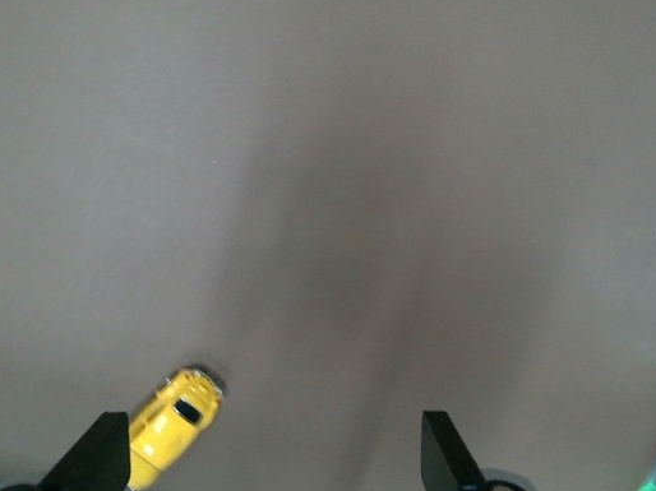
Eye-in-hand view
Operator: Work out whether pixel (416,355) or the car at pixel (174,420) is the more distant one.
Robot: Pixel (416,355)
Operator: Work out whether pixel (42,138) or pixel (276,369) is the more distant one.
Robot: Pixel (276,369)
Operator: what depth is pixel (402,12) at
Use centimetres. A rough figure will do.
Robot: Roughly 39 centimetres
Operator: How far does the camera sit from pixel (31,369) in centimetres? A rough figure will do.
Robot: Roughly 37 centimetres
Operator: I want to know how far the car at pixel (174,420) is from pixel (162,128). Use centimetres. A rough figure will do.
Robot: Roughly 22 centimetres
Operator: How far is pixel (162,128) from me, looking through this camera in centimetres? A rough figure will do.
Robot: Roughly 37 centimetres
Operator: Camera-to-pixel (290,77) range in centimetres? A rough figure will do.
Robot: Roughly 38 centimetres
